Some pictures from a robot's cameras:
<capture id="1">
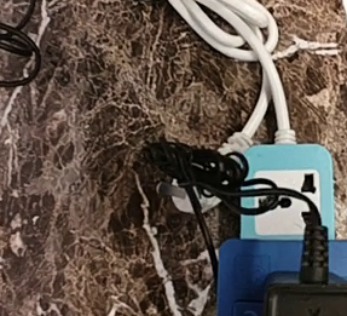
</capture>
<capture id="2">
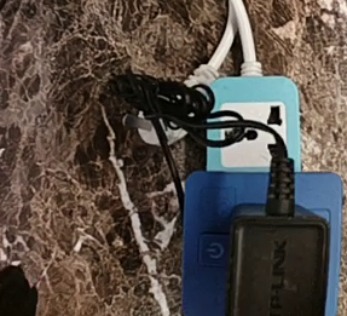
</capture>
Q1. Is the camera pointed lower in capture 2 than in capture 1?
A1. yes

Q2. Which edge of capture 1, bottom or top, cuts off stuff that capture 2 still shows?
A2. bottom

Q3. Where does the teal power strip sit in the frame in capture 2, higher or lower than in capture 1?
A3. higher

